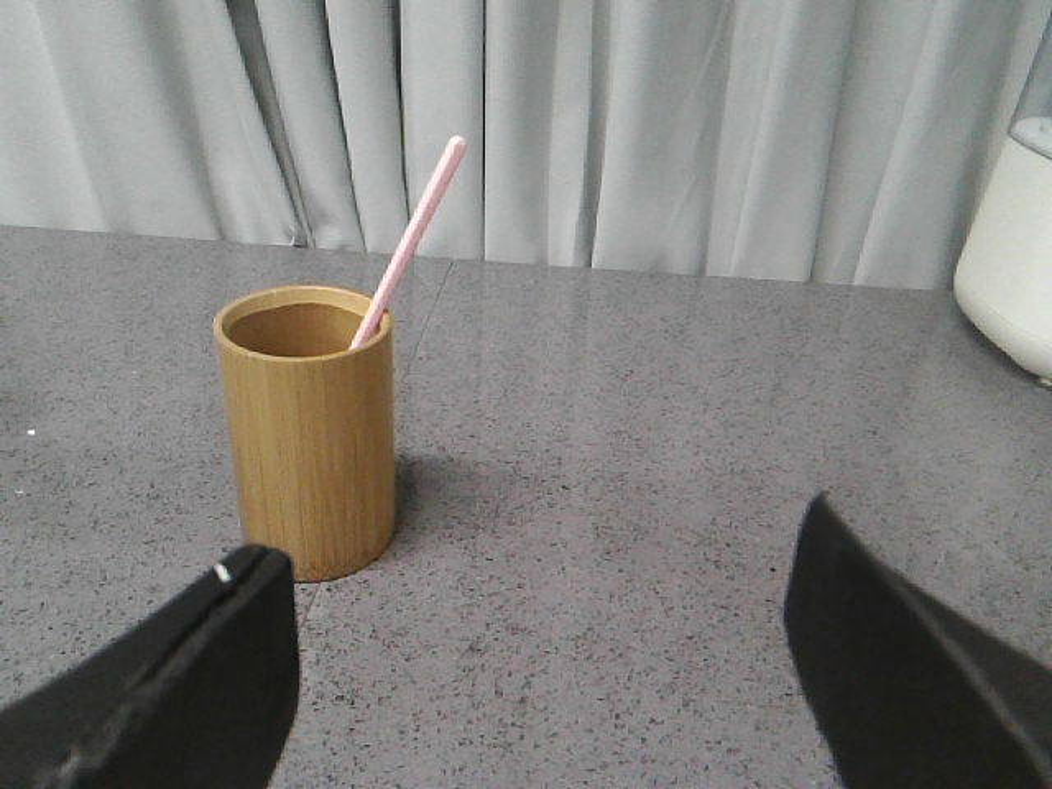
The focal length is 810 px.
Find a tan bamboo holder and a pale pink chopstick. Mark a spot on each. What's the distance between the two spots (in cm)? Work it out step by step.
Tan bamboo holder: pixel (308, 401), depth ≈ 36.6 cm
Pale pink chopstick: pixel (454, 148), depth ≈ 37.6 cm
Difference in the image plane ≈ 13.4 cm
Depth difference = 37.6 - 36.6 = 1.0 cm
Total distance = √(difference in the image plane² + depth difference²) = √(13.4² + 1.0²) = 13.4 cm
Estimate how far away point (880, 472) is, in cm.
52.7
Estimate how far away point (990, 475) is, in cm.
53.0
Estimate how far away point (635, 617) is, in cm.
40.7
